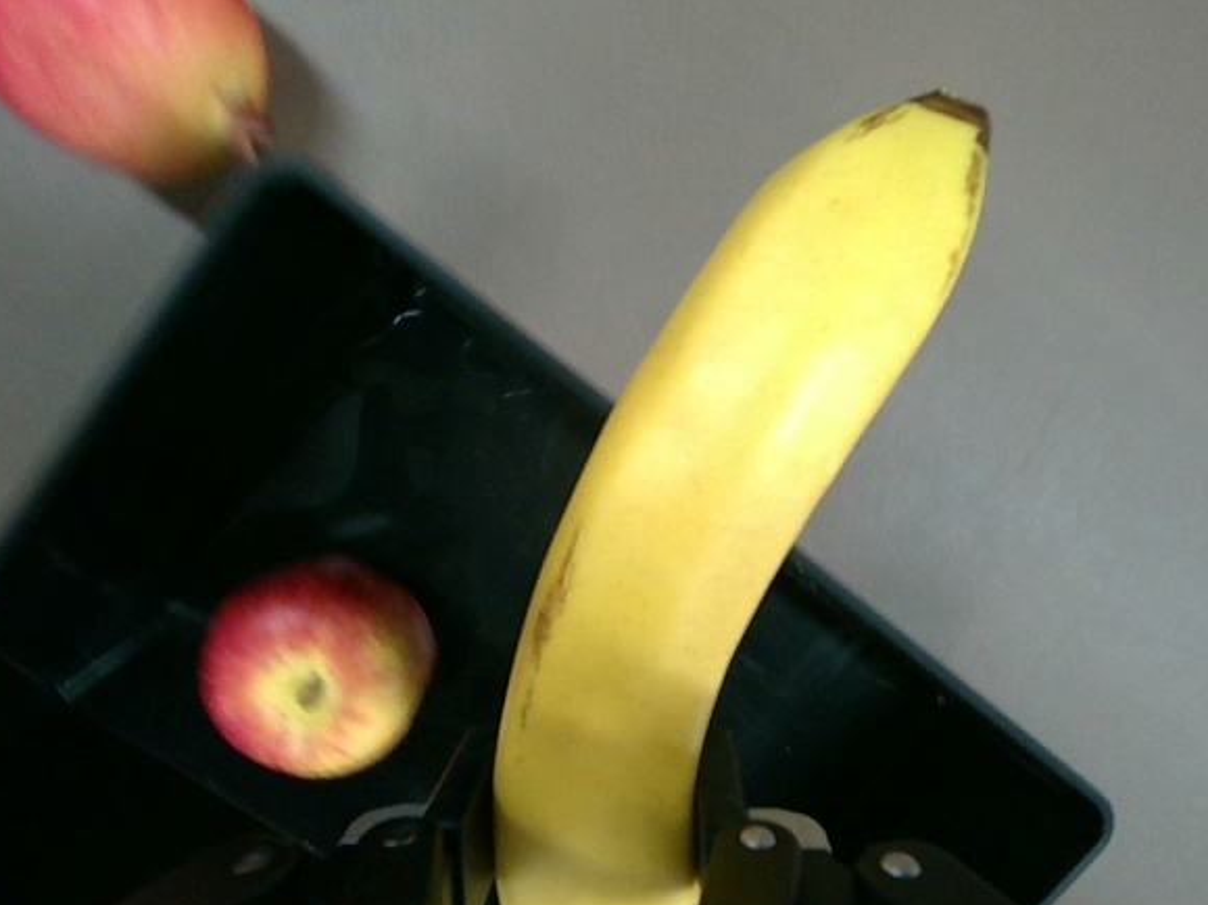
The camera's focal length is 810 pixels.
### Is the apple's width bigger than 2 in?
A) Yes
B) No
A) Yes

### At what distance from the camera does the apple appear?
A) 10.0 in
B) 4.9 in
A) 10.0 in

